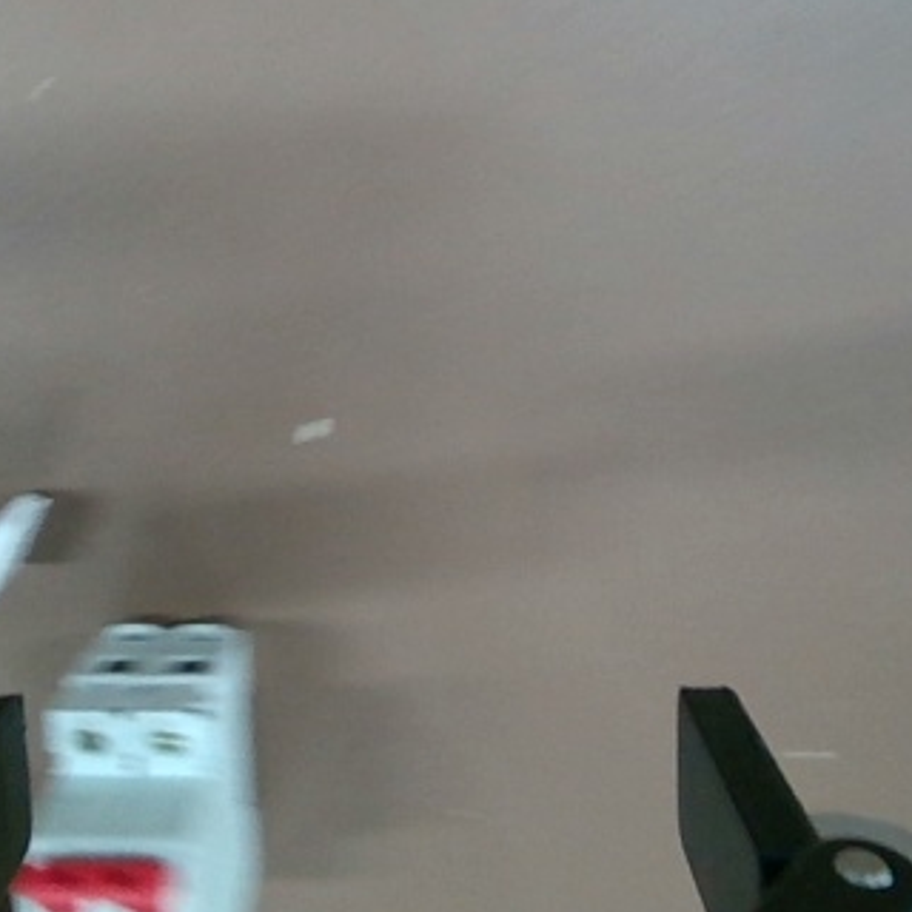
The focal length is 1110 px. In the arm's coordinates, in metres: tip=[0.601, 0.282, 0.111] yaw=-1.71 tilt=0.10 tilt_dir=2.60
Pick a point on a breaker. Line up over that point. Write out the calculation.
Breaker: pixel (152, 790)
Going straight down, the gripper lands at: (395, 456)
Error right in the image ≈ -0.052 m
Error up in the image ≈ -0.061 m
Image right, in the arm's axes = (cos(yaw), sin(yaw)) = (cos(-1.71), sin(-1.71)) = (-0.139, -0.990)
Image up, in the arm's axes = (-sin(yaw), cos(yaw)) = (0.990, -0.139)
Move = error right × image right + error up × image up = -0.052 × (-0.139, -0.990) + (-0.061) × (0.990, -0.139) = (-0.053, 0.060) m
New position = tip + move = (0.601, 0.282) + (-0.053, 0.060) = (0.548, 0.342) m
Length of the move = √((-0.053)² + 0.060²) = 0.080 m
Already lined up (within 0.02 m)? 0.080 ≥ 0.02, so no
